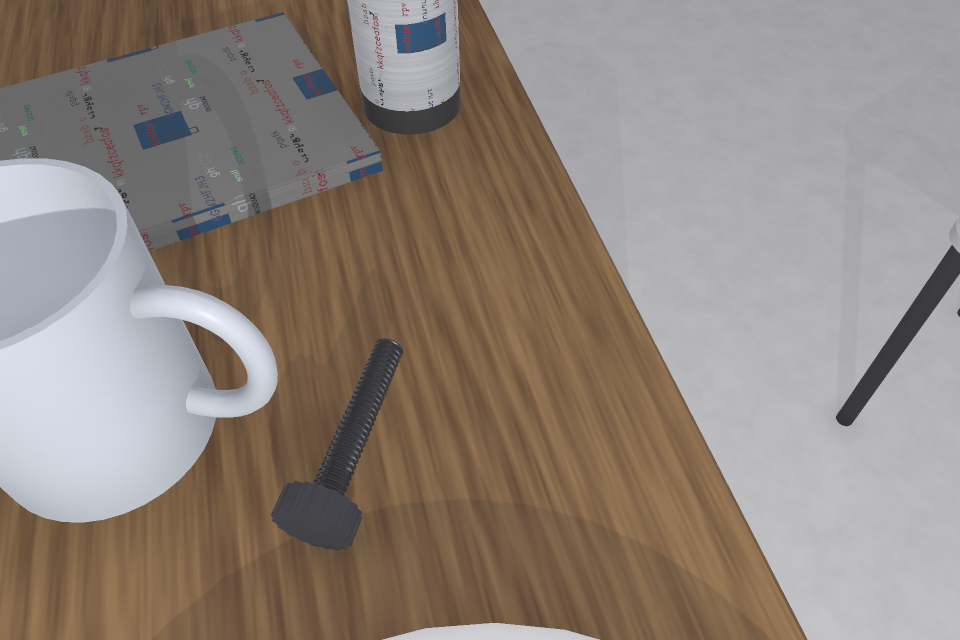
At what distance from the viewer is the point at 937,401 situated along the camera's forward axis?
136.8cm

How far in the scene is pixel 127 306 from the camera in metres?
0.231

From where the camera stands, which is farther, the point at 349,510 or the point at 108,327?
the point at 349,510

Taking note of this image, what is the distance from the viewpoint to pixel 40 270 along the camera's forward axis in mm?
283

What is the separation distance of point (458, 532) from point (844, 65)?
2111mm

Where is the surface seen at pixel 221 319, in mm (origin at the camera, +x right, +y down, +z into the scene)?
(-78, 0, 234)

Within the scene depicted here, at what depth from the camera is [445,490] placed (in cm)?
28.3

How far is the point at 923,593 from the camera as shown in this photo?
1158 mm

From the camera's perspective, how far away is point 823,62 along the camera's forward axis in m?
2.014

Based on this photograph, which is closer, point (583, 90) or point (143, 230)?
point (143, 230)

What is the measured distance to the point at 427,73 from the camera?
38.5 cm

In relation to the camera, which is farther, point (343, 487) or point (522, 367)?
point (522, 367)

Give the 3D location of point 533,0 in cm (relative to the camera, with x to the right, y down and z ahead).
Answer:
(15.4, -91.8, 221.6)

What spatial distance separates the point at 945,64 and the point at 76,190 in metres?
2.291

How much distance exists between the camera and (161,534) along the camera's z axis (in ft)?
0.897

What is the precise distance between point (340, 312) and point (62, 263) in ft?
0.354

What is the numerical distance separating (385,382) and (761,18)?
7.230ft
